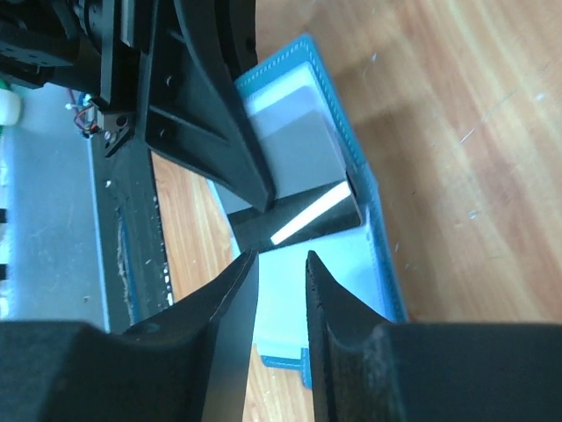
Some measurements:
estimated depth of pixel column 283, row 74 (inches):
6.6
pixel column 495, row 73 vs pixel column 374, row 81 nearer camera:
pixel column 495, row 73
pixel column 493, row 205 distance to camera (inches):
6.5
